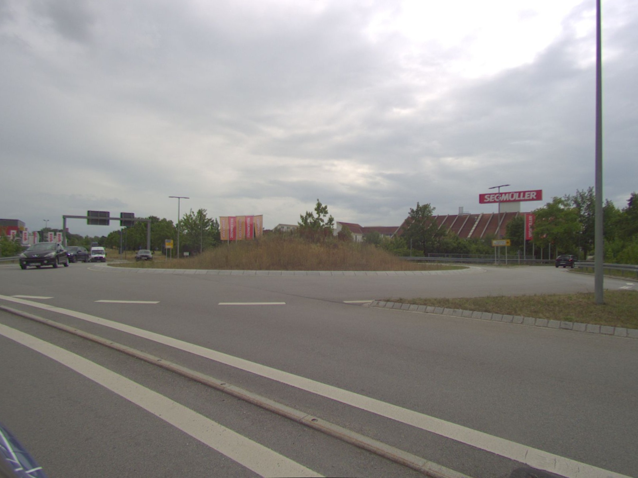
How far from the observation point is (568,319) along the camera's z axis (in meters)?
7.08

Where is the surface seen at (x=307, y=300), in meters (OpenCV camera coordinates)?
(-0.30, 1.53, 10.16)

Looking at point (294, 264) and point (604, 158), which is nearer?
point (604, 158)

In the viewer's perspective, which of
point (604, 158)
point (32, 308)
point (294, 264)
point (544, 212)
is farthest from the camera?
point (544, 212)

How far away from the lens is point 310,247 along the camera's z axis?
24.1 m

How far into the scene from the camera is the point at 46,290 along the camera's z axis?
459 inches

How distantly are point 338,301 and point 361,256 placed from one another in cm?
1510

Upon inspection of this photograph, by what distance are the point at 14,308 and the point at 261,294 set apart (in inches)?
219

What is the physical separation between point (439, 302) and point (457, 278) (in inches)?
346

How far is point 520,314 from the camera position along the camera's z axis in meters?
7.46

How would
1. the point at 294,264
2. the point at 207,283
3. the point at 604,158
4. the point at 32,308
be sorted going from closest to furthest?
the point at 32,308, the point at 604,158, the point at 207,283, the point at 294,264

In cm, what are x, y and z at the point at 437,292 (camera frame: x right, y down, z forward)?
(354, 156, 1192)

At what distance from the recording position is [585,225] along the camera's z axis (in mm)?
65587

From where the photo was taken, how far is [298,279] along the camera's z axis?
49.7 ft

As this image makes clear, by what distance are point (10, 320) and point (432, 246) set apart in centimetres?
6057

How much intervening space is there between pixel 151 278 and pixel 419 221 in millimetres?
51405

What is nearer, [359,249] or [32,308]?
[32,308]

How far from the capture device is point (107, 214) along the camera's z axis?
6148 centimetres

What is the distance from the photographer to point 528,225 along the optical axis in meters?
63.1

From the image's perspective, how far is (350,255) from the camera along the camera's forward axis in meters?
23.8

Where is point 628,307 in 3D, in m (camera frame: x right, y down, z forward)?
(6.94, 1.50, 8.98)

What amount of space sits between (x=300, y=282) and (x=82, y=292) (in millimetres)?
6668

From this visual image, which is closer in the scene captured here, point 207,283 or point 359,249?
point 207,283
